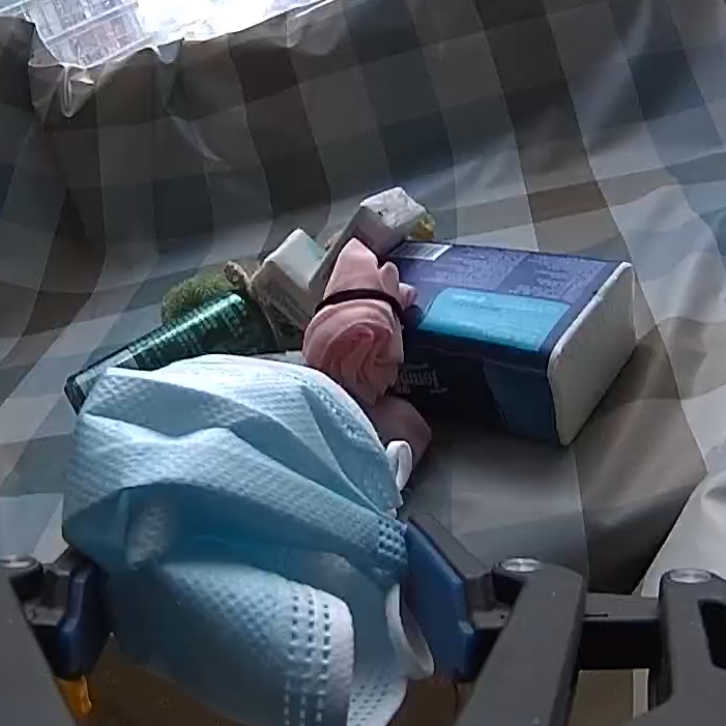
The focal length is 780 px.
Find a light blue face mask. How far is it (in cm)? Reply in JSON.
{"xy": [230, 492], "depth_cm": 11.2}
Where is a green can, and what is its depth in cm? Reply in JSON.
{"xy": [230, 324], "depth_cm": 51.2}
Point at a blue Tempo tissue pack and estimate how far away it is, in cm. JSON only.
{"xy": [518, 343], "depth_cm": 35.4}
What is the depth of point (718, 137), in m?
0.584
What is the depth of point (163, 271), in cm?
76.8
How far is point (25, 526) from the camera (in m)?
0.468
